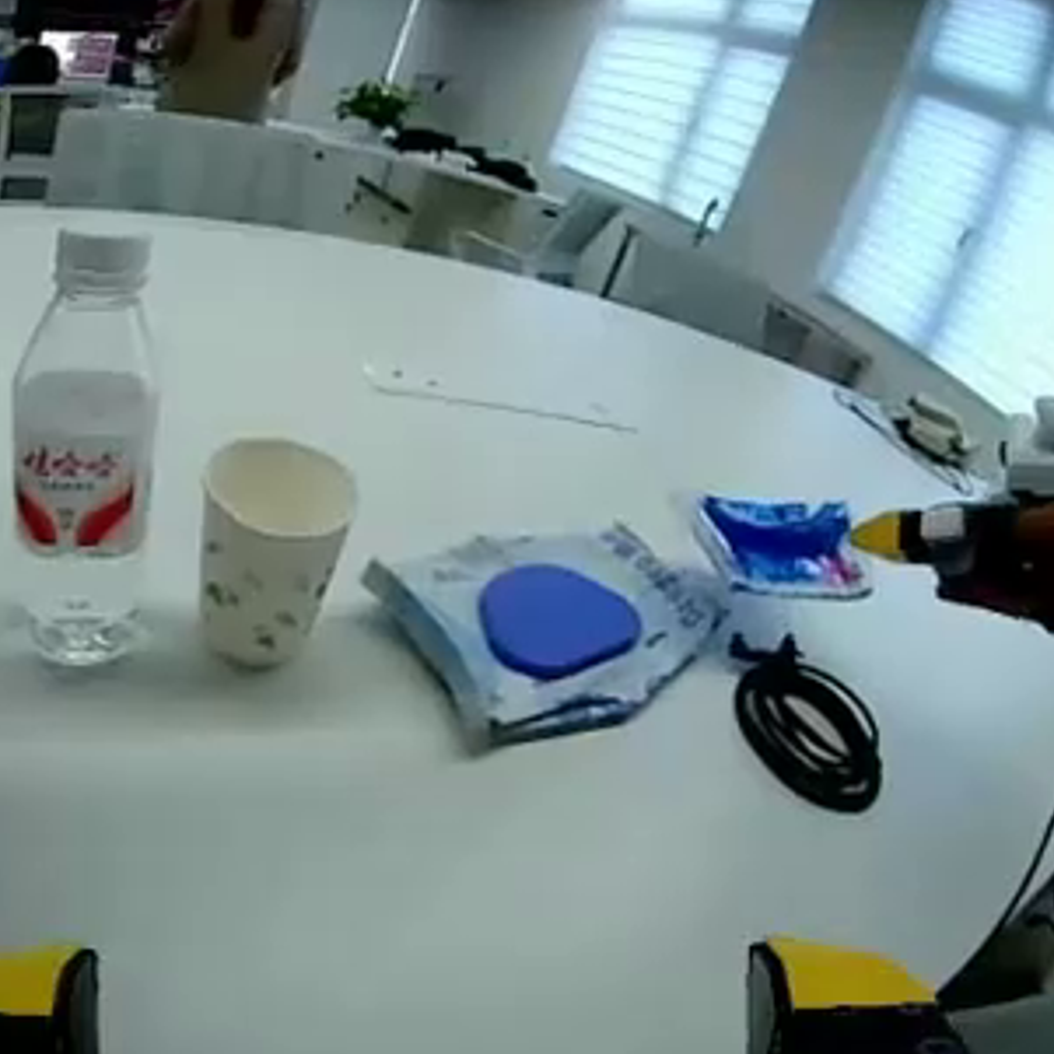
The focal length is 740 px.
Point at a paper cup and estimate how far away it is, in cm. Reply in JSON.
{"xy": [281, 498], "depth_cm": 29.9}
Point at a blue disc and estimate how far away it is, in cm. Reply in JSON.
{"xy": [555, 621], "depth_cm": 38.8}
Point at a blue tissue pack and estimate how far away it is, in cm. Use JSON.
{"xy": [607, 663], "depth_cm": 38.7}
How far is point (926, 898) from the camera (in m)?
0.324
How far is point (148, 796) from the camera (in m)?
0.251
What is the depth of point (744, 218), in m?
2.865
